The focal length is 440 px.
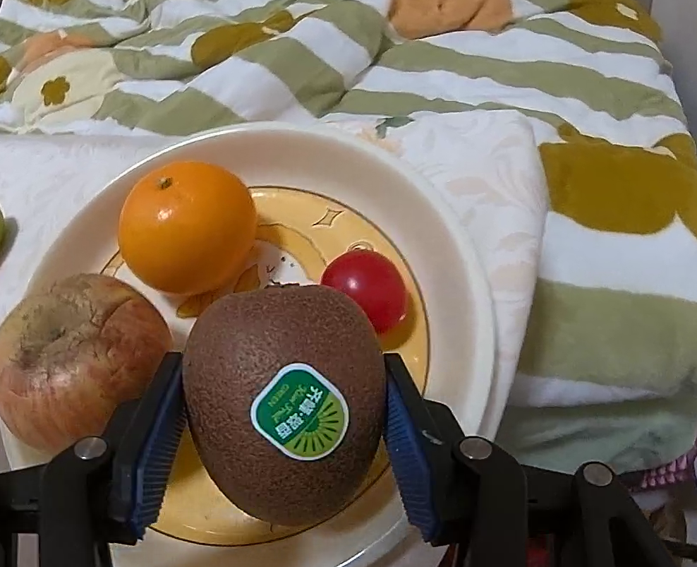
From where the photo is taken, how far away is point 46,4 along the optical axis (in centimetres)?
73.1

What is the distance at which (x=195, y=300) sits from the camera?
0.590 feet

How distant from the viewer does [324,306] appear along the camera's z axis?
0.10 metres

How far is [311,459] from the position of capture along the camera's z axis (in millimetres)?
89

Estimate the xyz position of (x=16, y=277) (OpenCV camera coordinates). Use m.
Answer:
(-0.201, -0.001, 0.208)

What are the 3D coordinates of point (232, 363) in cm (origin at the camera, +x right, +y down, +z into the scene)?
(-2.5, 1.8, 9.2)

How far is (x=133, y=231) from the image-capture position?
0.15 metres

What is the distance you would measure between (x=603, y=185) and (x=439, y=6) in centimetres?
44.7

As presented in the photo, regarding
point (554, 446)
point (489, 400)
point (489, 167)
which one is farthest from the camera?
point (554, 446)

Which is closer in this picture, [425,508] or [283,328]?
[425,508]

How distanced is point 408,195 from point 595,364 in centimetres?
23.3

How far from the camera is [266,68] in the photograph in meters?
0.47

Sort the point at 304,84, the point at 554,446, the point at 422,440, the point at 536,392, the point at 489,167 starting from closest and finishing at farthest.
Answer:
the point at 422,440
the point at 489,167
the point at 536,392
the point at 554,446
the point at 304,84

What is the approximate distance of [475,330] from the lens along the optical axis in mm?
134

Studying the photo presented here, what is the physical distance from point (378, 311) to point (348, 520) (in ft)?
0.23

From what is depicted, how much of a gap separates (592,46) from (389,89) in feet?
1.15

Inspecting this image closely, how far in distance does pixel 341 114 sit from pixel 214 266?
411 mm

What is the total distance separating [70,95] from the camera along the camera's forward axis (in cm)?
61.4

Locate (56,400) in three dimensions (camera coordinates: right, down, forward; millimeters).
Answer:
(-81, 35, 99)

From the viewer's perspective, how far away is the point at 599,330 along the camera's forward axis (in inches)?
11.45

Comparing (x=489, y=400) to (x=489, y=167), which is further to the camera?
(x=489, y=167)

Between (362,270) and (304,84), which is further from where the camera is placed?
(304,84)

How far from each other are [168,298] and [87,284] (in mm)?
58
